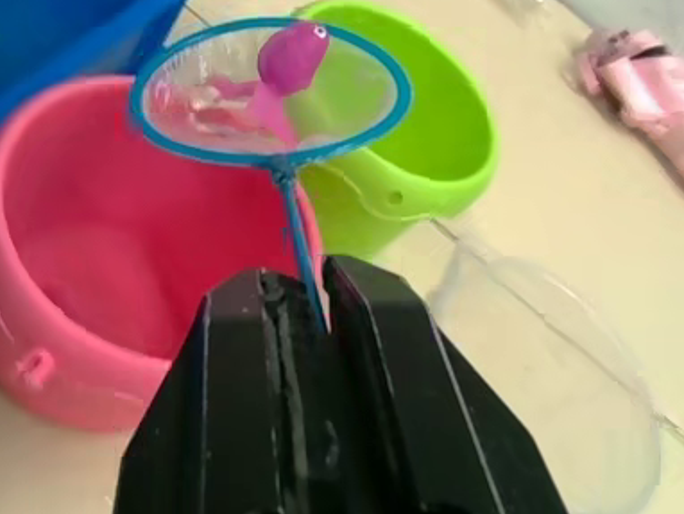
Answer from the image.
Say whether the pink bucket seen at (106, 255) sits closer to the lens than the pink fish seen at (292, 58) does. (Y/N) N
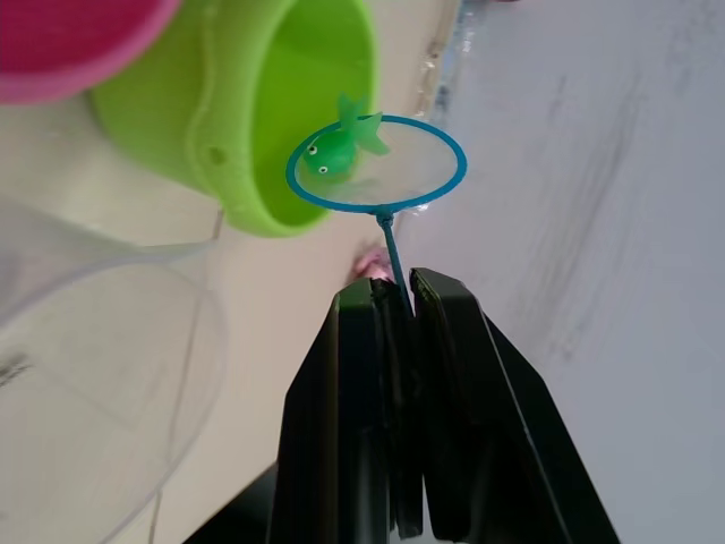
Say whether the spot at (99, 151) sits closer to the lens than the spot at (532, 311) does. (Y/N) Y
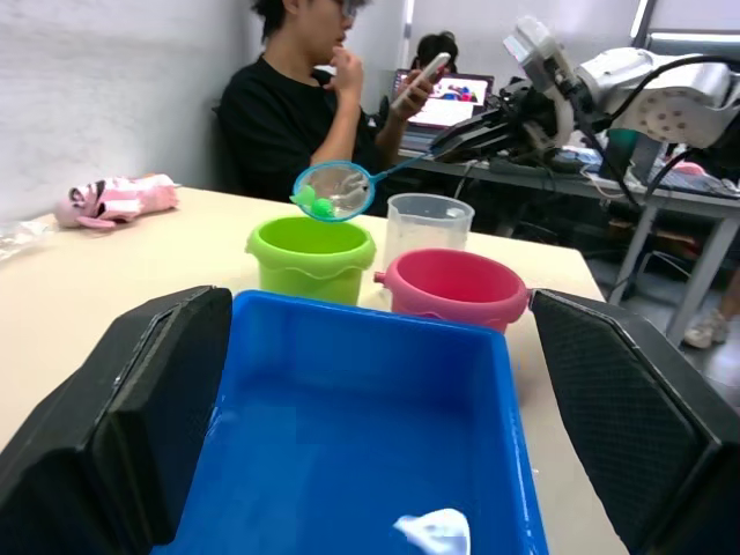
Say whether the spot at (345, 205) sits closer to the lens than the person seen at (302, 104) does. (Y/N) Y
